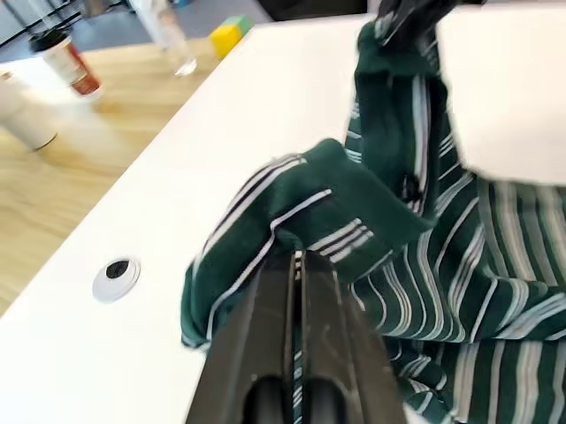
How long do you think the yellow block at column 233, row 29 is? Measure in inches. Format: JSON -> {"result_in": 3.9}
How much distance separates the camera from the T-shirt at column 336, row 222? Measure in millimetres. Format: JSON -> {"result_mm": 105}
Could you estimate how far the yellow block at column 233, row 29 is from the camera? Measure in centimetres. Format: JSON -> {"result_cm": 56.2}
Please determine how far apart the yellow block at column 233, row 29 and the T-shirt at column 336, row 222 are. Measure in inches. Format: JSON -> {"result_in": 25.0}
